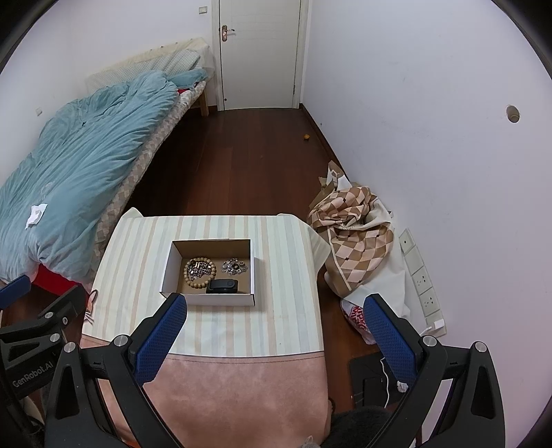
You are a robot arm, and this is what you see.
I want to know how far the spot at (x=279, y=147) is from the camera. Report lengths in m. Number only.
1.599

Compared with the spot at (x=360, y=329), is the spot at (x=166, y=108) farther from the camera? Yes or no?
Yes

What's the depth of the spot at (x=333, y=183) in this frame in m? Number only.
0.994

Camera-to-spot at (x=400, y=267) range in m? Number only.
0.753

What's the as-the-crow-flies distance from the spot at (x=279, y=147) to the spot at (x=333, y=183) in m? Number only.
0.791

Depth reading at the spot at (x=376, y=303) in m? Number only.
0.095

